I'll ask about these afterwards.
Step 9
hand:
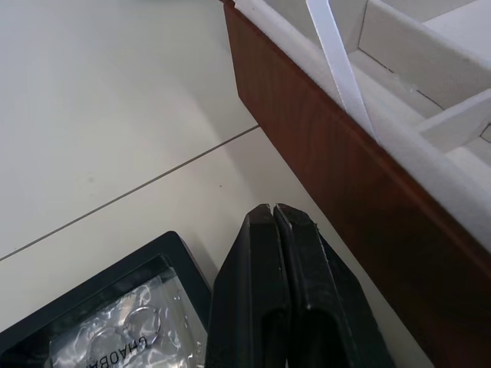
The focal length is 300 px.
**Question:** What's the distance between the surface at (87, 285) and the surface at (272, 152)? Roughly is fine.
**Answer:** 10 cm

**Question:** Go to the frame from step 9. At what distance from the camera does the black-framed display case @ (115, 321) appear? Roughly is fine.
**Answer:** 11 cm

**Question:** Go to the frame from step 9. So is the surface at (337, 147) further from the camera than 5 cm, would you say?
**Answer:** Yes

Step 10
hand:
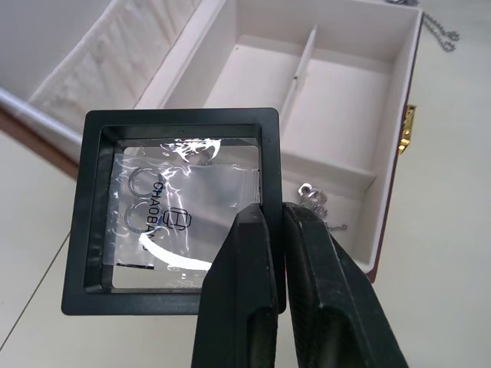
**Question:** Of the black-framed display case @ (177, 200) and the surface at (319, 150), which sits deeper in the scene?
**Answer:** The surface at (319, 150)

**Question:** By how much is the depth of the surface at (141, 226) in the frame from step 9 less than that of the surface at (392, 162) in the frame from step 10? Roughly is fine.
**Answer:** 5 cm

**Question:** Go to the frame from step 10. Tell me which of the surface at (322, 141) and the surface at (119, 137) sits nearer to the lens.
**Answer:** The surface at (119, 137)

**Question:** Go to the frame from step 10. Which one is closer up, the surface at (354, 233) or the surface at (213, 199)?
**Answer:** The surface at (213, 199)

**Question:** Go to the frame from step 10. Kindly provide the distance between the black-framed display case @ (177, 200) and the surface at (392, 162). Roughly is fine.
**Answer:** 14 cm

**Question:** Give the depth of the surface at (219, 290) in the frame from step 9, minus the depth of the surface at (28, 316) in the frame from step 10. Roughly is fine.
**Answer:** -15 cm

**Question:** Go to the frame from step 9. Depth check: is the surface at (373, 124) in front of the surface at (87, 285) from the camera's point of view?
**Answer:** Yes

